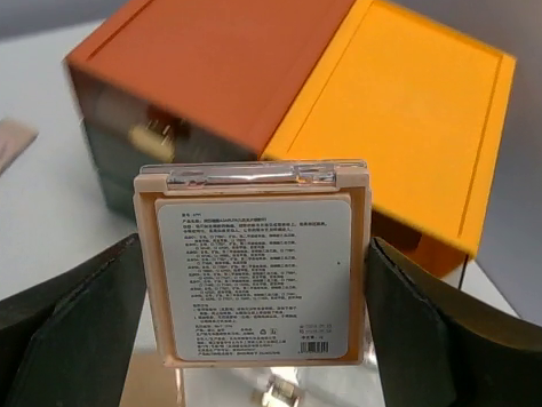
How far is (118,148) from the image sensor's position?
385 millimetres

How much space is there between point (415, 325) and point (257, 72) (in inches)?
11.56

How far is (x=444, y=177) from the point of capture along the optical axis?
33.1 cm

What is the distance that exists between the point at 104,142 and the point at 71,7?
418mm

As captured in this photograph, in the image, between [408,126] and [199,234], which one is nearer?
[199,234]

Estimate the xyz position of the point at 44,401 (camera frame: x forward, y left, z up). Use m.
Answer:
(0.082, 0.042, -0.036)

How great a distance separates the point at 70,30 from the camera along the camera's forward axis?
2.210 ft

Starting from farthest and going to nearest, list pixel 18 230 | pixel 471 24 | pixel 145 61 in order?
pixel 18 230, pixel 471 24, pixel 145 61

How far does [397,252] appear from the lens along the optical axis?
12.8 centimetres

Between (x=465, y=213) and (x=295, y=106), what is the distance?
147 millimetres

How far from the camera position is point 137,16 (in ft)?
1.207

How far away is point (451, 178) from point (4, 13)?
651 mm

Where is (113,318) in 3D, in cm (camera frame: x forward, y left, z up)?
(11.6, 4.1, -3.0)

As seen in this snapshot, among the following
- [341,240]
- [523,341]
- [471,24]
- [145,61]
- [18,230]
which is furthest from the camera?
[18,230]

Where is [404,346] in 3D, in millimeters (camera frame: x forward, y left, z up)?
(104, -31, -33)

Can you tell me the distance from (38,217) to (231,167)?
0.457 m

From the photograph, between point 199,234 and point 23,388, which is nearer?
point 23,388

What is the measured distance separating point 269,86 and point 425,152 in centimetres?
13.1

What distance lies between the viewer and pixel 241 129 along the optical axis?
1.056ft

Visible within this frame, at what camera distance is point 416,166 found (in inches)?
13.07

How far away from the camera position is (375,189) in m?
0.315

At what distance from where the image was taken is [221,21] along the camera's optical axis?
0.381m

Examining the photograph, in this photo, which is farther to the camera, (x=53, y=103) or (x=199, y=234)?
(x=53, y=103)
